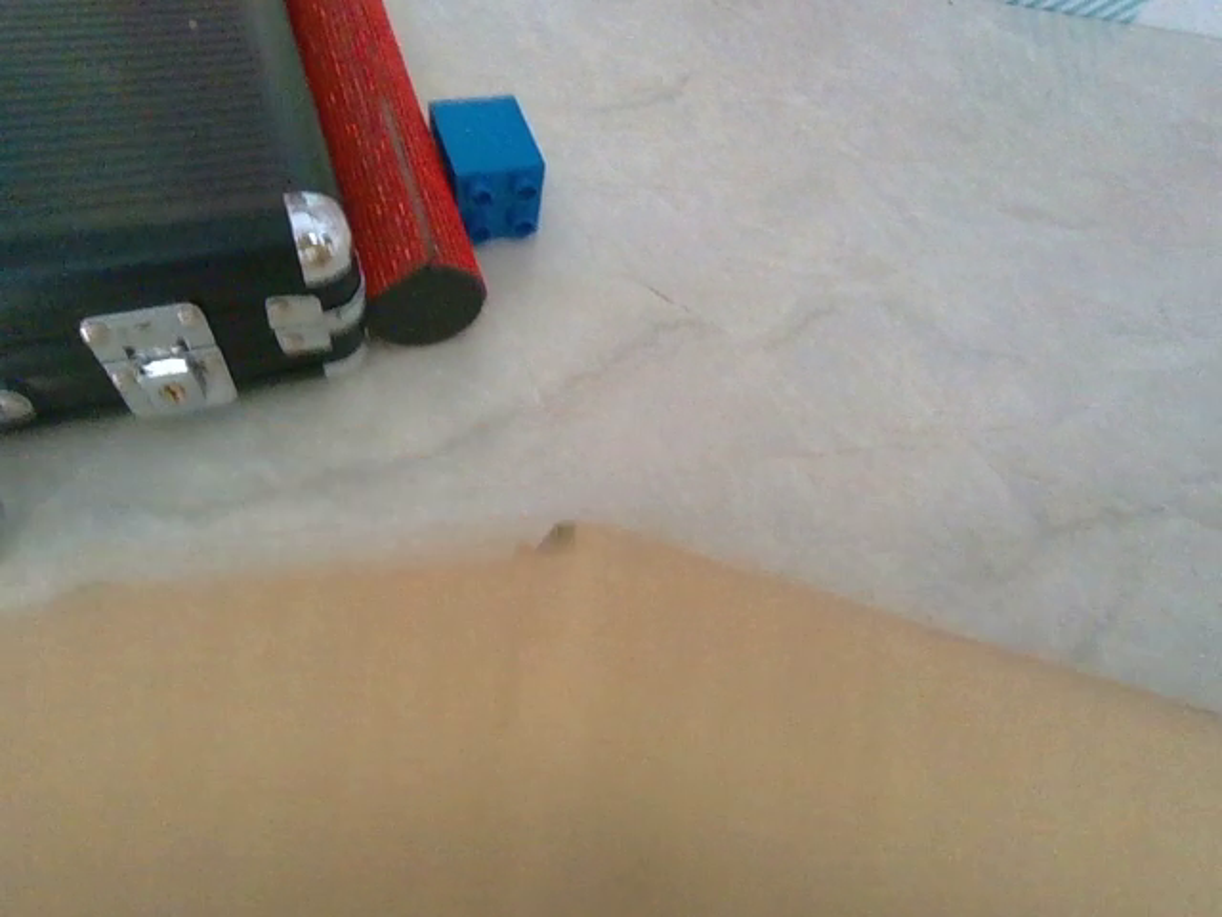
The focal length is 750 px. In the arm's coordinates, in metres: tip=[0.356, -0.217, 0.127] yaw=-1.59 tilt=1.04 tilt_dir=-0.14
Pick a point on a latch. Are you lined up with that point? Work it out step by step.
Latch: pixel (159, 354)
Going straight down, the gripper lands at: (518, 840)
Gap right in the image ≈ -0.100 m
Gap up in the image ≈ 0.103 m
Image right, in the arm's axes = (cos(yaw), sin(yaw)) = (cos(-1.59), sin(-1.59)) = (-0.019, -1.000)
Image up, in the arm's axes = (-sin(yaw), cos(yaw)) = (1.000, -0.019)
Move = gap right * image right + gap up * image up = -0.100 * (-0.019, -1.000) + 0.103 * (1.000, -0.019) = (0.105, 0.098) m
New position = tip + move = (0.356, -0.217) + (0.105, 0.098) = (0.461, -0.119) m
Length of the move = sqrt(0.105^2 + 0.098^2) = 0.144 m
Lined up (within 0.02 m)? 0.144 >= 0.02, so no
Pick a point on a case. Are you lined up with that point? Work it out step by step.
Case: pixel (180, 272)
Going straight down, the gripper lands at: (518, 840)
Gap right in the image ≈ -0.092 m
Gap up in the image ≈ 0.111 m
Image right, in the arm's axes = (cos(yaw), sin(yaw)) = (cos(-1.59), sin(-1.59)) = (-0.019, -1.000)
Image up, in the arm's axes = (-sin(yaw), cos(yaw)) = (1.000, -0.019)
Move = gap right * image right + gap up * image up = -0.092 * (-0.019, -1.000) + 0.111 * (1.000, -0.019) = (0.113, 0.090) m
New position = tip + move = (0.356, -0.217) + (0.113, 0.090) = (0.469, -0.127) m
Length of the move = sqrt(0.113^2 + 0.090^2) = 0.144 m
Lined up (within 0.02 m)? 0.144 >= 0.02, so no
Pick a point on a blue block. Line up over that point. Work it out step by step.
Blue block: pixel (485, 142)
Going straight down, the gripper lands at: (518, 840)
Gap right in the image ≈ -0.027 m
Gap up in the image ≈ 0.210 m
Image right, in the arm's axes = (cos(yaw), sin(yaw)) = (cos(-1.59), sin(-1.59)) = (-0.019, -1.000)
Image up, in the arm's axes = (-sin(yaw), cos(yaw)) = (1.000, -0.019)
Move = gap right * image right + gap up * image up = -0.027 * (-0.019, -1.000) + 0.210 * (1.000, -0.019) = (0.211, 0.023) m
New position = tip + move = (0.356, -0.217) + (0.211, 0.023) = (0.567, -0.194) m
Length of the move = sqrt(0.211^2 + 0.023^2) = 0.212 m
Lined up to begin with (within 0.02 m)? 0.212 >= 0.02, so no
